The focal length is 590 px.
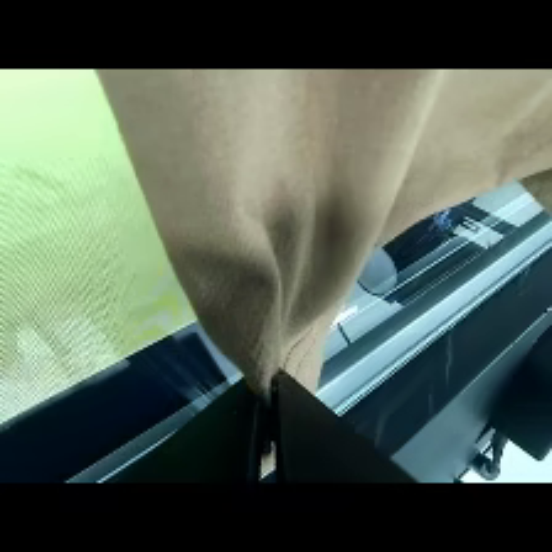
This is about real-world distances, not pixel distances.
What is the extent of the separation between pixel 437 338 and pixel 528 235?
0.296ft

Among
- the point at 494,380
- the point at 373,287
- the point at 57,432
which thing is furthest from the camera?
the point at 494,380

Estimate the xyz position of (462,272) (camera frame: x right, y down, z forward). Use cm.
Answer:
(11.0, -0.8, 31.9)

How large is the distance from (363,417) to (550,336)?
178 mm

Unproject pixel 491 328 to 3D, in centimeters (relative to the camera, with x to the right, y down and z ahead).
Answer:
(14.2, 2.5, 36.0)

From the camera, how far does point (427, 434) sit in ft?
1.111

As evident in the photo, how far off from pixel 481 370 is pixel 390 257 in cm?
13.0

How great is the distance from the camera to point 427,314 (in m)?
0.309

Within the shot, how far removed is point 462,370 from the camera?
34.3 centimetres

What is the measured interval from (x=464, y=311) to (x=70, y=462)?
0.249 metres

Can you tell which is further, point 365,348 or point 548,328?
point 548,328

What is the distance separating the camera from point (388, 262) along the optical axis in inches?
10.35

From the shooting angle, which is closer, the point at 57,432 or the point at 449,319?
the point at 57,432

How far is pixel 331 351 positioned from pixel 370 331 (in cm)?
2.6

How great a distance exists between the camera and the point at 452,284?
317 mm

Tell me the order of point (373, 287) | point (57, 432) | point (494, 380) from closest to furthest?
point (57, 432) → point (373, 287) → point (494, 380)

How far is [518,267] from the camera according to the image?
0.369 m

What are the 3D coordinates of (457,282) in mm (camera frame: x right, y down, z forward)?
(108, -3, 321)

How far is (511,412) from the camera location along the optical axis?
444mm

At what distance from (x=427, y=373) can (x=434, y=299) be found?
0.048 m

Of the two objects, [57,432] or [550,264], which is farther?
[550,264]

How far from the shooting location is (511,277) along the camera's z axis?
0.368 meters

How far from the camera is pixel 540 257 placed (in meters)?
0.387
